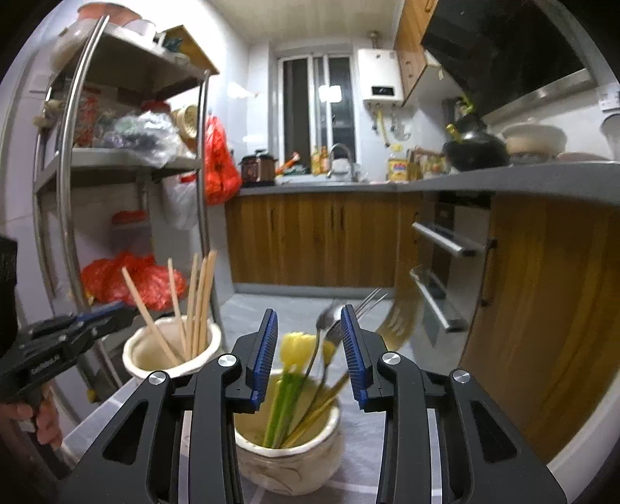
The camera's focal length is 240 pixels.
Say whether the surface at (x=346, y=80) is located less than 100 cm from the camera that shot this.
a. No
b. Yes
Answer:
a
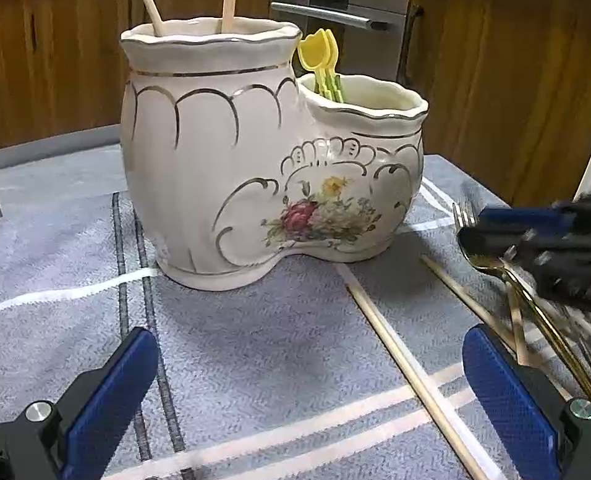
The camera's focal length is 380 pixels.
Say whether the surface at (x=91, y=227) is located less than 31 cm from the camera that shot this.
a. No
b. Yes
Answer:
b
